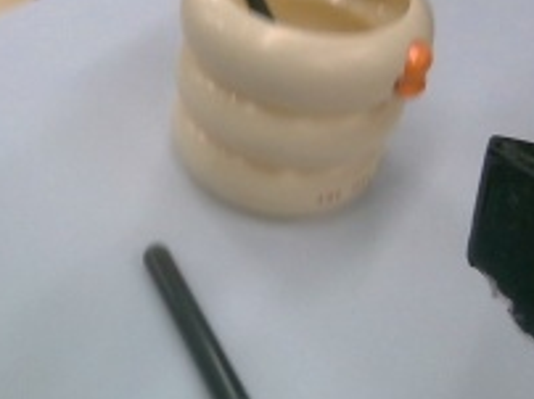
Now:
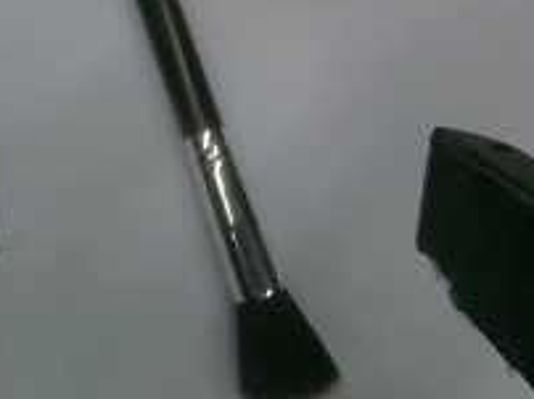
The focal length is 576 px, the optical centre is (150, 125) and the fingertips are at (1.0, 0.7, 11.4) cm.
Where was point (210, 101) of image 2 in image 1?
[238, 381]
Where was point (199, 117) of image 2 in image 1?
[233, 395]
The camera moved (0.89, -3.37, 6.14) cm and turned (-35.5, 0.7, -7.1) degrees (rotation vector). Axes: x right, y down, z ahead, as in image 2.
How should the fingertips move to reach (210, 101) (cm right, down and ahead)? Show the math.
Same point in image 1: (238, 381)
Lens distortion: small
With the camera's turn undone = (238, 381) rotated by (35.5, -0.7, 7.1) degrees = (216, 16)
Parallax in y = 16 - 101 = -85 px
Pixels from centre = 16 - 125 = -109 px
Depth = (focal length * move down - pixels from centre * move ahead) / parallax = (576 * (-3.37) - (-109) * 6.14) / (-85) = (-1941.12 - (-669.26)) / (-85) = -1271.86 / (-85) = 15.0 cm
Right of the camera = (x - centre x) * depth / focal length = (210 - 150) * 15.0 / 576 = 1.6 cm
Down from the camera = (y - centre y) * depth / focal length = (101 - 125) * 15.0 / 576 = -0.6 cm
Offset = (right, down, depth) - fingertips = (1.6, -0.6, 15.0) - (1.0, 0.7, 11.4) = (0.6, -1.3, 3.6) cm
Between the fingers? no
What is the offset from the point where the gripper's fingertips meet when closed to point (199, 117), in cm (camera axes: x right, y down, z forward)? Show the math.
Same point in image 1: (233, 395)
Lens distortion: small
With the camera's turn undone = (233, 395) rotated by (35.5, -0.7, 7.1) degrees = (209, 27)
Parallax in y = 27 - 117 = -90 px
Pixels from centre = 27 - 125 = -98 px
Depth = (focal length * move down - pixels from centre * move ahead) / parallax = (576 * (-3.37) - (-98) * 6.14) / (-90) = (-1941.12 - (-601.72)) / (-90) = -1339.4 / (-90) = 14.9 cm
Right of the camera = (x - centre x) * depth / focal length = (199 - 150) * 14.9 / 576 = 1.3 cm
Down from the camera = (y - centre y) * depth / focal length = (117 - 125) * 14.9 / 576 = -0.2 cm
Offset = (right, down, depth) - fingertips = (1.3, -0.2, 14.9) - (1.0, 0.7, 11.4) = (0.3, -0.9, 3.5) cm
Between the fingers? no
